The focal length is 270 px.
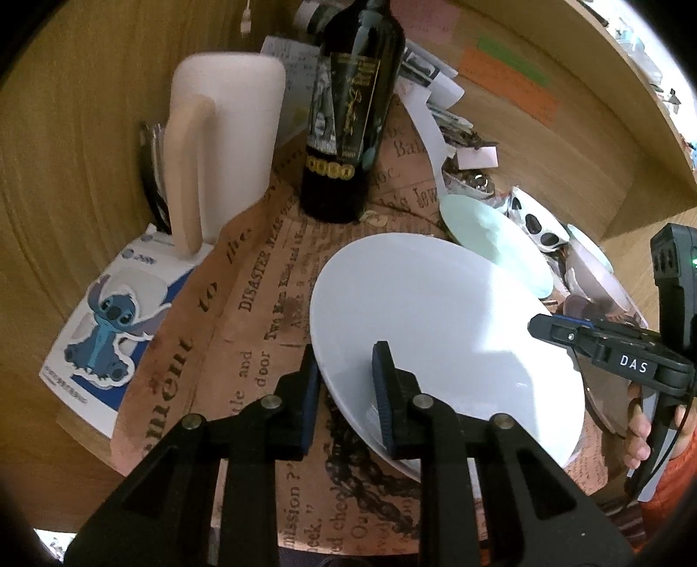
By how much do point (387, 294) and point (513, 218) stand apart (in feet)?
1.14

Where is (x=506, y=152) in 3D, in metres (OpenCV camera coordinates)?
(0.292, -0.235, 0.387)

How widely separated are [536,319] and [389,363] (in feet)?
0.49

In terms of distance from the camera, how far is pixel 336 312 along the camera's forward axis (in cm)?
13.6

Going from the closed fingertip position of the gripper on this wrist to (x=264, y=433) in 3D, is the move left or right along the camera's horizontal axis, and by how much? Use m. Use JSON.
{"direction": "left", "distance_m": 0.023}

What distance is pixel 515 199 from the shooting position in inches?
14.35

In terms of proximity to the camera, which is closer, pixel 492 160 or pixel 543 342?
pixel 543 342

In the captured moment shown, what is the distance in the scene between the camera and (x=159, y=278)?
0.437 feet

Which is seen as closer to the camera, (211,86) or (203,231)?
(211,86)

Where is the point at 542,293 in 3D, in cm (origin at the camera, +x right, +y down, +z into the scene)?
(22.6, 1.5, 25.1)

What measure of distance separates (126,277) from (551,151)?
0.63 m

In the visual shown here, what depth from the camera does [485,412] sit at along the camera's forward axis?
126 millimetres

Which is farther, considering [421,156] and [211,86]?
[421,156]

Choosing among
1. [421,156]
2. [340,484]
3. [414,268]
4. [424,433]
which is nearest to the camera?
[424,433]

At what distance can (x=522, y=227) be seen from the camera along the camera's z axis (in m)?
0.36

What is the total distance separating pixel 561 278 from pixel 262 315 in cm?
43.3

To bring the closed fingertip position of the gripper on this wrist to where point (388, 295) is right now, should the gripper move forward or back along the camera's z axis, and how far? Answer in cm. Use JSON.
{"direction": "forward", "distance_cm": 4.0}

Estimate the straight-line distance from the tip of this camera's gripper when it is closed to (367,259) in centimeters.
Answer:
6.8

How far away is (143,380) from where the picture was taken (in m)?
0.09

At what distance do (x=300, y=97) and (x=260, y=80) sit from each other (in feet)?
0.44

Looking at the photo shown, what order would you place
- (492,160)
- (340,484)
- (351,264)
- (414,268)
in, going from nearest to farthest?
(340,484), (351,264), (414,268), (492,160)

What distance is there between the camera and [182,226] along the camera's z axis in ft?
0.42

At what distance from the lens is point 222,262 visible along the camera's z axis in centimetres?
16.4

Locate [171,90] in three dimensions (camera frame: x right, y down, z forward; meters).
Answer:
(-0.114, -0.123, 0.111)

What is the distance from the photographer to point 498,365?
0.15 metres

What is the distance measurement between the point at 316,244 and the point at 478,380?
6.83 inches

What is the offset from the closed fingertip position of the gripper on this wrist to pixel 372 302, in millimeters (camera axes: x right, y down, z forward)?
(15, -22, 29)
